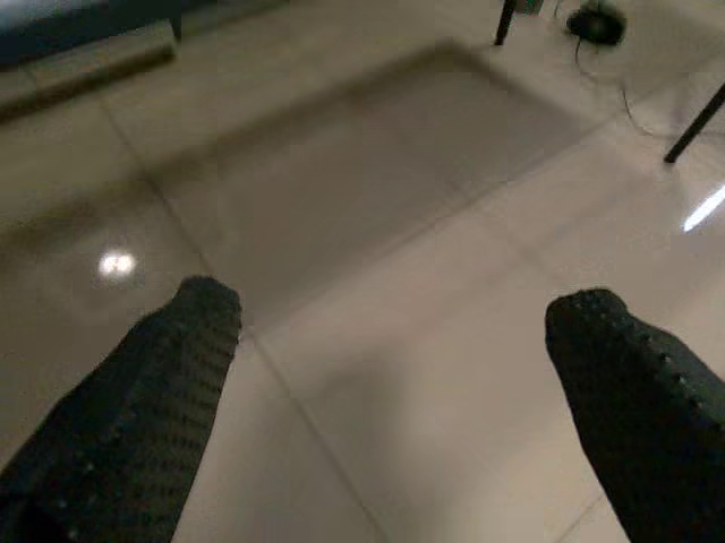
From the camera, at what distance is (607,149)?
102.4 centimetres

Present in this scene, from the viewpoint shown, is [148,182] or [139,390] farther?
[148,182]

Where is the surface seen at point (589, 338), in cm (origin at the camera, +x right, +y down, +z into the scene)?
(4.2, 1.3, 8.3)

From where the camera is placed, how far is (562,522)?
655 millimetres

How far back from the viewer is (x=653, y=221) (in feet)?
3.02

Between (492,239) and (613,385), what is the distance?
2.805 ft

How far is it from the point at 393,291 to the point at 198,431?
2.532 ft

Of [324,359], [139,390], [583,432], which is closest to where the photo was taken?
[139,390]

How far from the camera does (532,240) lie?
0.90m

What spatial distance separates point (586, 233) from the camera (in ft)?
2.97

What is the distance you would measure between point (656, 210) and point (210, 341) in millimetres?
1074

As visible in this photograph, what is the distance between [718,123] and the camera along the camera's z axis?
3.470ft

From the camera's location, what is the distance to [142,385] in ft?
0.20

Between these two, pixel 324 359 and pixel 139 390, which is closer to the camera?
pixel 139 390

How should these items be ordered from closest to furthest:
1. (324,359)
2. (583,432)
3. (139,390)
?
(139,390)
(583,432)
(324,359)

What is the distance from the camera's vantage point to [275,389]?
764mm

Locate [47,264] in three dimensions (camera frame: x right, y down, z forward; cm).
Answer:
(-61.2, -0.5, 87.5)

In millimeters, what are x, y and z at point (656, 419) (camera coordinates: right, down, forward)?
(43, 22, 66)

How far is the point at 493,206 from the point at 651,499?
91.7 centimetres

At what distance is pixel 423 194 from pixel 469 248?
158mm

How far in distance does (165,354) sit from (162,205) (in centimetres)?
96.5

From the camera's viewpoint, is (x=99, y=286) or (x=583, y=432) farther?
(x=99, y=286)

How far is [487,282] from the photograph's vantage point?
2.796ft
